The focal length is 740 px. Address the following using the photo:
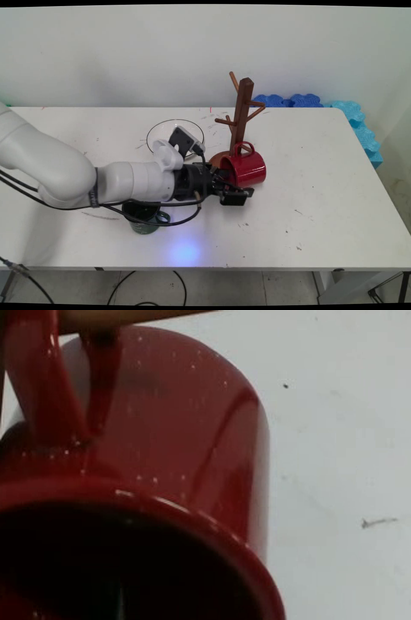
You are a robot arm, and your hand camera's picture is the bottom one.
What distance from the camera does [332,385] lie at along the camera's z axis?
45.0 centimetres

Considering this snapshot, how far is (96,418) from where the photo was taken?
0.192 metres

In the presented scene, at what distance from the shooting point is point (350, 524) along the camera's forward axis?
37.6 cm

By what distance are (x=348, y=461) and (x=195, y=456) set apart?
0.750 feet

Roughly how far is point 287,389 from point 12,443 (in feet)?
0.858

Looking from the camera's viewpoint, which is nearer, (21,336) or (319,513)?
(21,336)

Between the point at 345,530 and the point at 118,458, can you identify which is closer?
the point at 118,458

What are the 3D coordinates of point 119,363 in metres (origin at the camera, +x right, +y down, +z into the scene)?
(-0.025, -0.029, 0.213)

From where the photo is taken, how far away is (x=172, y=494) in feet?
0.578

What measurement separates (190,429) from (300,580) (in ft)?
0.531

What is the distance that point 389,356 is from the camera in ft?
1.597

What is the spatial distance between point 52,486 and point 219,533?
4.1cm

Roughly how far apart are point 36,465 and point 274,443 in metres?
0.236

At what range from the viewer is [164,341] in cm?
22.8

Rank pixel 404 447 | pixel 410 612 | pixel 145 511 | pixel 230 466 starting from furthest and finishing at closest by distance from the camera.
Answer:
pixel 404 447
pixel 410 612
pixel 230 466
pixel 145 511

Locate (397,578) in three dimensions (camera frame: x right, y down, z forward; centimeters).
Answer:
(9.1, 5.5, 36.0)

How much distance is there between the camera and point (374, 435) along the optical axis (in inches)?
16.88

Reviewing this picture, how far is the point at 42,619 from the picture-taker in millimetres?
244

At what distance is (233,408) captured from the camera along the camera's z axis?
0.222 m

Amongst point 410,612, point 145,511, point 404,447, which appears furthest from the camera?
point 404,447

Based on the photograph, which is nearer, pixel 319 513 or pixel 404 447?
pixel 319 513

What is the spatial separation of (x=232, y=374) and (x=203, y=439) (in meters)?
0.040

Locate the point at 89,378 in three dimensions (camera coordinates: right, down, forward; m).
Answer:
(-0.032, -0.024, 0.204)
